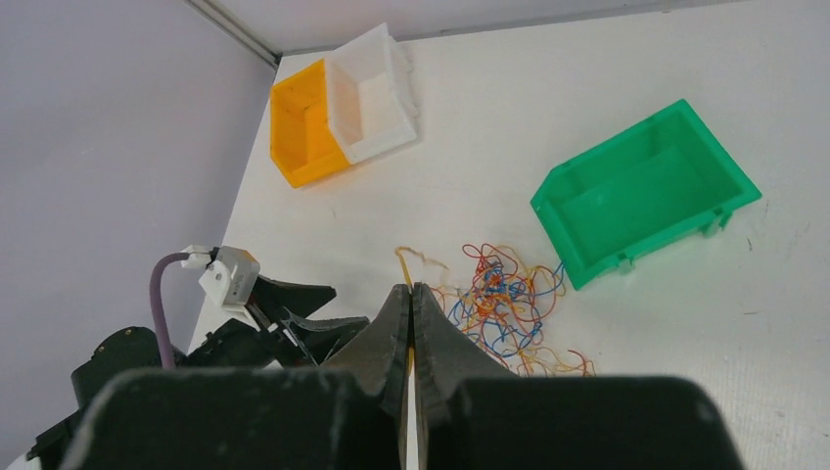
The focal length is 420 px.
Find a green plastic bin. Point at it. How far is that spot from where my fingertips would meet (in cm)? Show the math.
Where the fingertips would meet: pixel (405, 284), depth ≈ 14.9 cm
Green plastic bin: pixel (655, 188), depth ≈ 46.9 cm
Forward = object depth − fingertip depth = 46.9 − 14.9 = 32.0 cm
Right of the fingertips ≈ 28.1 cm
Down from the fingertips ≈ -6.9 cm
Total distance = √(forward² + right² + down²) = √(32.0² + 28.1² + (-6.9)²) = 43.1 cm
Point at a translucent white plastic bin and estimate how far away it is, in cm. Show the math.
Pixel: (373, 112)
Edge pixels: (348, 43), (391, 148)
Apparent size = √((391 − 348)² + (148 − 43)²) = 113 px
Real size ≈ 18.6 cm
Depth = focal length × real size / apparent size = 420 × 18.6 / 113 = 69.1 cm
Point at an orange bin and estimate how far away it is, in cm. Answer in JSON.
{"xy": [303, 147], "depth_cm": 75.5}
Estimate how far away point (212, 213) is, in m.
0.856
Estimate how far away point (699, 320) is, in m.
0.420
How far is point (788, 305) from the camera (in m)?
0.390
